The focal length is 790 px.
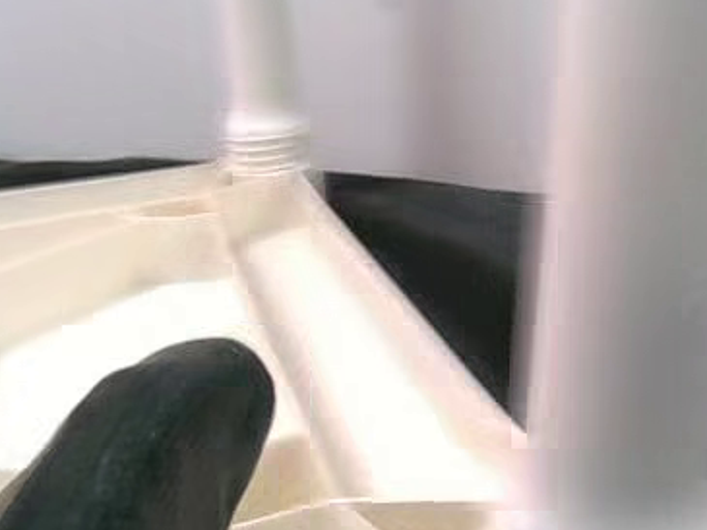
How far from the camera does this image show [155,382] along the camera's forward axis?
82mm

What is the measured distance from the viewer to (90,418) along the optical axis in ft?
0.25

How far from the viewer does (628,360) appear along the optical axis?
5.06 inches

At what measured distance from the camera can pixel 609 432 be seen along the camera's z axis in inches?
5.34

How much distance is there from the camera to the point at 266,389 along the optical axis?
0.10 m

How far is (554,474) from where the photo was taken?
0.479 ft

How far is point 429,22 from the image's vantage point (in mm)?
488

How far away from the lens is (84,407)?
7.9 centimetres

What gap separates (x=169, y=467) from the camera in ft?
0.24
